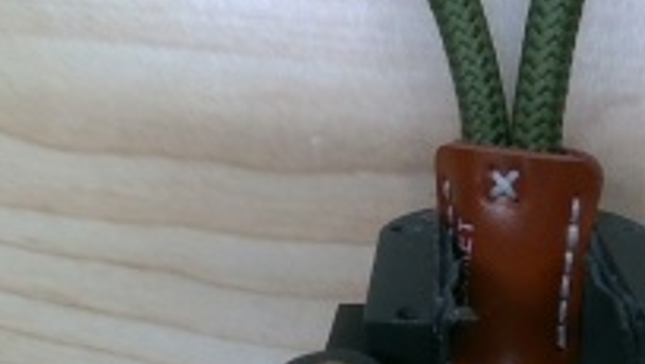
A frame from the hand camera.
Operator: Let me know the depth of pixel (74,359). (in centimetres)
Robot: roughly 13.5 cm
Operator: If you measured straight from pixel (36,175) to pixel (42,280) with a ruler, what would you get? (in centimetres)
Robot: roughly 1.9 cm
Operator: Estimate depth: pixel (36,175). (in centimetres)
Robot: roughly 13.5 cm
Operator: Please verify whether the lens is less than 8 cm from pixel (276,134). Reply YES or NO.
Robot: NO
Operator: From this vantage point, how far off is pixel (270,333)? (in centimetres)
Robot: roughly 12.3 cm
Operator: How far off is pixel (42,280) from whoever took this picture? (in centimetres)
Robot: roughly 13.6 cm
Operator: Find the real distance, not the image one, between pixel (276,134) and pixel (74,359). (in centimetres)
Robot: roughly 5.7 cm
